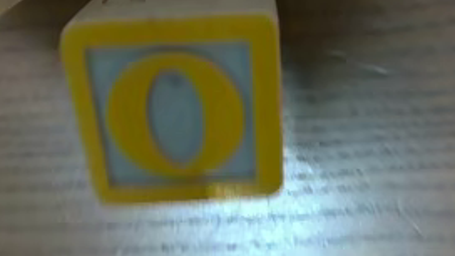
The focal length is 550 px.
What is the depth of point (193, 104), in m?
0.077
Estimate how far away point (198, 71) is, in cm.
7.5
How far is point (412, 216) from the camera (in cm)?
12.6
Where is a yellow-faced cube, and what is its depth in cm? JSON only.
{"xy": [171, 42], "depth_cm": 7.3}
